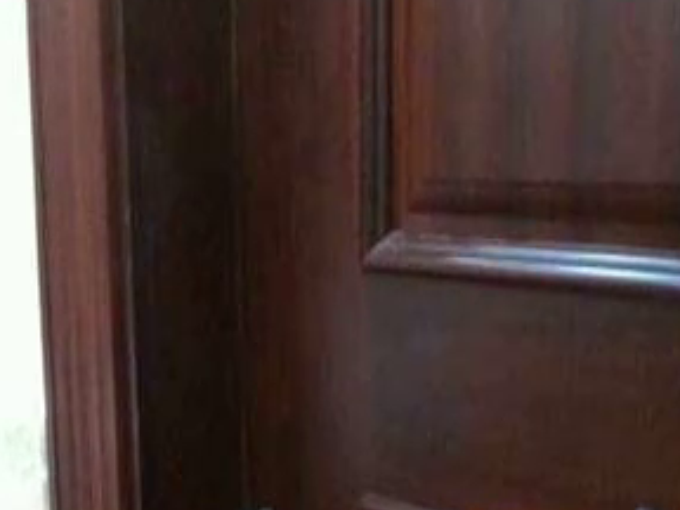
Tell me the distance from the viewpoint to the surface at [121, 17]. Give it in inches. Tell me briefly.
Around 19.5 inches.
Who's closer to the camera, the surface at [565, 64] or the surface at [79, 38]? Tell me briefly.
The surface at [565, 64] is closer to the camera.
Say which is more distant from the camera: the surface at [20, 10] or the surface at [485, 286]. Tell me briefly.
The surface at [20, 10] is farther.
